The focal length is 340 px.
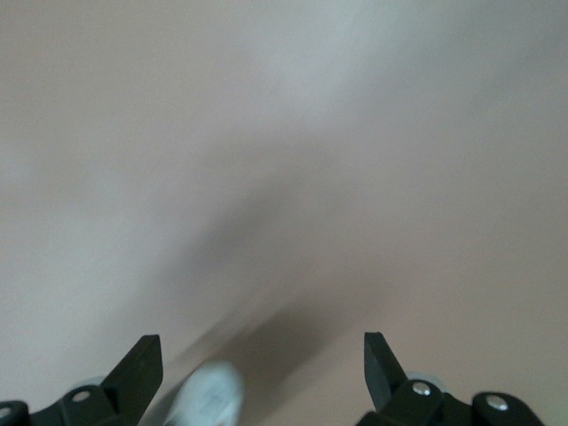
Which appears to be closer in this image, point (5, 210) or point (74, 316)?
point (5, 210)

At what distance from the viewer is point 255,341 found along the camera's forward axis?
430mm

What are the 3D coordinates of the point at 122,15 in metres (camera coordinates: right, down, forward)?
(-0.158, -0.192, 0.327)

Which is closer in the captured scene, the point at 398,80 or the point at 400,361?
the point at 398,80

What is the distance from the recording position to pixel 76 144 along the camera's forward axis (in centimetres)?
36.2

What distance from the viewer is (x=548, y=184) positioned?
0.375 metres

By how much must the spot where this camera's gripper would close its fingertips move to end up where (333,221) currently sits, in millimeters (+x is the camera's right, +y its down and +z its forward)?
(64, -52, 223)

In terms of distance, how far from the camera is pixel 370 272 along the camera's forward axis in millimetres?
404

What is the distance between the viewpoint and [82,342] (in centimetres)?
43.0

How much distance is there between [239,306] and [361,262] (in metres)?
0.156

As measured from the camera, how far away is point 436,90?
0.347 metres

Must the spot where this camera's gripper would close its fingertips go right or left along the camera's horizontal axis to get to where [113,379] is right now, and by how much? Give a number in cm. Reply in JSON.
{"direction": "left", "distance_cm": 4.7}

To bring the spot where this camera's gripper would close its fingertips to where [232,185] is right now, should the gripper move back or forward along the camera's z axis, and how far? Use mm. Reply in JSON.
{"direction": "forward", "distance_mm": 211}

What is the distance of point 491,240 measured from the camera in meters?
0.393

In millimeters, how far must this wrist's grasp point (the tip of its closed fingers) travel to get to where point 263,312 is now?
262

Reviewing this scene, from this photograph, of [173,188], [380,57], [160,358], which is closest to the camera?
[160,358]

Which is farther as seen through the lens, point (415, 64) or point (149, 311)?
point (149, 311)

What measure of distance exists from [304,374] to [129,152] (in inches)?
13.52

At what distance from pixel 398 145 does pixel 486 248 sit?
16.5 cm

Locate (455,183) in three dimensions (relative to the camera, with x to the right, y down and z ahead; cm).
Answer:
(18.6, -3.4, 37.4)

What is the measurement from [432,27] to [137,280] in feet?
1.375

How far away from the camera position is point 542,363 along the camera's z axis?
441mm

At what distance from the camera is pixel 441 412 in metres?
0.097

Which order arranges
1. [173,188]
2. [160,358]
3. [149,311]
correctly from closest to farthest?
[160,358] < [173,188] < [149,311]

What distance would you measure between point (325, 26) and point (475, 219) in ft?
0.866

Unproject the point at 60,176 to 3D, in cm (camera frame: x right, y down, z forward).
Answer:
(-24.6, -4.2, 37.2)

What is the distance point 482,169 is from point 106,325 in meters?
0.478
